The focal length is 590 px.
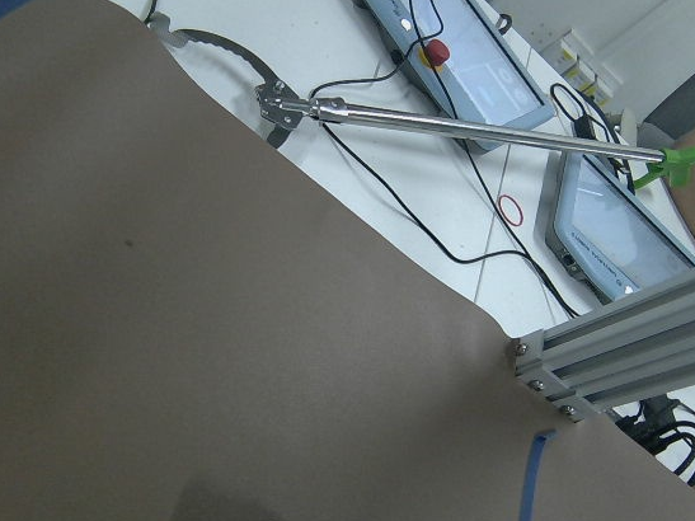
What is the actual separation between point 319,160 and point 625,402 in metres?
0.324

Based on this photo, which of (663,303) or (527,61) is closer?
(663,303)

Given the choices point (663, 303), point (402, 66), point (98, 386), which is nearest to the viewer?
point (98, 386)

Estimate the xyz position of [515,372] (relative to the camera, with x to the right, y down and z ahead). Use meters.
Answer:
(0.115, 0.077, 0.406)

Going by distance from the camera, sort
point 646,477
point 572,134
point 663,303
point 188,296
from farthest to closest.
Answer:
point 572,134
point 646,477
point 663,303
point 188,296

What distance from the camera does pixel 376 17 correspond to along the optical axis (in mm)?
686

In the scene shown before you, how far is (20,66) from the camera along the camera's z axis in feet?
0.951

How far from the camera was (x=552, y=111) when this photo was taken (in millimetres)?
812

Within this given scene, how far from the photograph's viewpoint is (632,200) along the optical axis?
0.855 metres

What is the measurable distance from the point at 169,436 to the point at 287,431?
6.0 cm

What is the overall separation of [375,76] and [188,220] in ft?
1.362

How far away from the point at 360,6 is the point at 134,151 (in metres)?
0.481

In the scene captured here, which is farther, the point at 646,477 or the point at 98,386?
the point at 646,477

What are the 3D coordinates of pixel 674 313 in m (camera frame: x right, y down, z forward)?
(0.181, 0.029, 0.328)

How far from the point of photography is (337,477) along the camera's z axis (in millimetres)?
299

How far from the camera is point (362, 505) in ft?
0.985

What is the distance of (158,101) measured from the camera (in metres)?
0.331

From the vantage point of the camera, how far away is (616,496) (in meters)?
0.424

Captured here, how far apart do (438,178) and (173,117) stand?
0.377 meters

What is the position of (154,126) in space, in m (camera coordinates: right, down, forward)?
(-0.105, -0.073, 0.322)

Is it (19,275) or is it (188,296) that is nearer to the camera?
(19,275)

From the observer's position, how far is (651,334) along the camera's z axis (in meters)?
0.339

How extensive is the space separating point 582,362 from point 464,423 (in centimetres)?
8.7
